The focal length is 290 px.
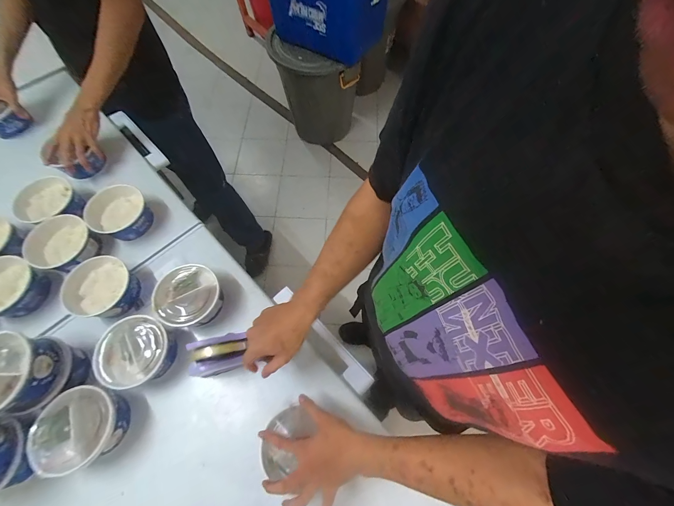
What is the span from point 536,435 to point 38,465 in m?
0.704

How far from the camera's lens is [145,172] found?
82.6cm

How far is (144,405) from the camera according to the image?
0.557 m

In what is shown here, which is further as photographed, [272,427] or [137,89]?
[137,89]

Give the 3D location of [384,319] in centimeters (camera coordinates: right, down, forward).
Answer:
(6.2, 8.7, 38.5)

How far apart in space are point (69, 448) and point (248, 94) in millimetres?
2112

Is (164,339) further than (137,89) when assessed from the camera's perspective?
No

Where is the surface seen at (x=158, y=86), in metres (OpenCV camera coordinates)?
(-0.561, -0.523, 0.927)

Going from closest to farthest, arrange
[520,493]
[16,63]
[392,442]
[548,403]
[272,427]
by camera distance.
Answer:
1. [548,403]
2. [520,493]
3. [392,442]
4. [272,427]
5. [16,63]

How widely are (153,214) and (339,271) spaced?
57.0 centimetres

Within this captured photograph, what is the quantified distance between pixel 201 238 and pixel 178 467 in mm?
473

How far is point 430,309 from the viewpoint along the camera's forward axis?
287 mm

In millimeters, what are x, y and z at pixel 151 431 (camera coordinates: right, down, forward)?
(-343, 330, 546)

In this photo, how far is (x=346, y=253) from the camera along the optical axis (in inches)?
17.55

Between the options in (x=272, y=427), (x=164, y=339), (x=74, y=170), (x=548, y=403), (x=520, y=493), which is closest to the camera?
(x=548, y=403)

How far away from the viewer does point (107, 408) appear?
0.511 m

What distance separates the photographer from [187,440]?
21.63 inches

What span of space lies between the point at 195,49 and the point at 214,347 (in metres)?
2.388

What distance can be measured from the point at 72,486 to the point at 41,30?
47.12 inches

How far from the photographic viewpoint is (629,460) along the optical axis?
213 millimetres

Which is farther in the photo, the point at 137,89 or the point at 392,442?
the point at 137,89

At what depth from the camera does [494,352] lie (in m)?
0.216

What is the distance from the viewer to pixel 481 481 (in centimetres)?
31.9
